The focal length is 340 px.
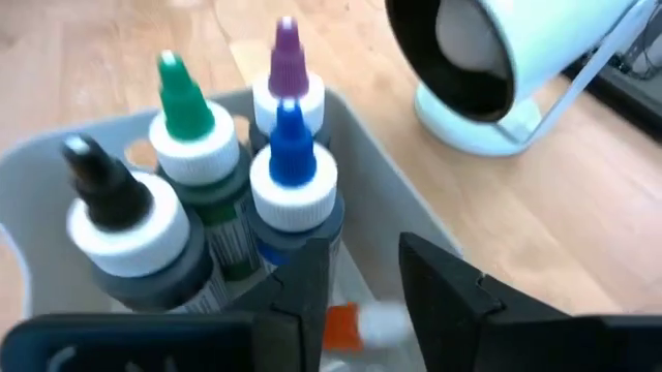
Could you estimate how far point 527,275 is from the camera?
7.65 inches

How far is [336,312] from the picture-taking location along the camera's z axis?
0.478ft

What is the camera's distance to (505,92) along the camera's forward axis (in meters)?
0.193

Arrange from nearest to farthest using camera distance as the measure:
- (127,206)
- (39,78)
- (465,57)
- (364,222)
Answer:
(127,206), (364,222), (465,57), (39,78)

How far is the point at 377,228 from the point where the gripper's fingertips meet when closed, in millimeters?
50

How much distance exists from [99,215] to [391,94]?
251 millimetres

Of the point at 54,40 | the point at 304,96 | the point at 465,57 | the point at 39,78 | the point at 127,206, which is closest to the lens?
the point at 127,206

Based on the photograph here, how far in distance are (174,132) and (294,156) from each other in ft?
0.136

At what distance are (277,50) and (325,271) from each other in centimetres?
7.2

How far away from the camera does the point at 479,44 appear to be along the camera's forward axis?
0.196 metres

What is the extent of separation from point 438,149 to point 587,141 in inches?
5.12

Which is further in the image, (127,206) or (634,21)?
(634,21)

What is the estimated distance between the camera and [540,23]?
15.4cm

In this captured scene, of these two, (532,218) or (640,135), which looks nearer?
(532,218)

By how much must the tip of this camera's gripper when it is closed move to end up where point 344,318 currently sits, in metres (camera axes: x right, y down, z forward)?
(-0.006, 0.036, 0.033)

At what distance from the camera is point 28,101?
0.831 feet

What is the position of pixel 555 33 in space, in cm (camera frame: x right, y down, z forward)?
(10.6, -7.4, 16.0)

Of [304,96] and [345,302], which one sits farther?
[345,302]

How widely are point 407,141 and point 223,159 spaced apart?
6.83 inches

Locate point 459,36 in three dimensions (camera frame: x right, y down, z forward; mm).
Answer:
(76, -92, 202)

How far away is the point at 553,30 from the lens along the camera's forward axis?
158 millimetres

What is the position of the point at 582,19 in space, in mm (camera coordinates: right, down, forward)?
(121, -83, 163)

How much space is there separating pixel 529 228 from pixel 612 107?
0.182 metres

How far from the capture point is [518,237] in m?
0.210

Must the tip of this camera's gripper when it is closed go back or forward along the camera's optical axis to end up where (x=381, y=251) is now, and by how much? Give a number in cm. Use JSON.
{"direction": "forward", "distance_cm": 5.1}

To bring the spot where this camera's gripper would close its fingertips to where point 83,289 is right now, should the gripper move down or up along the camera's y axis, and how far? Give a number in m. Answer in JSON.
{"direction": "down", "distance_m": 0.026}

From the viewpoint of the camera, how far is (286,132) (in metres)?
0.090
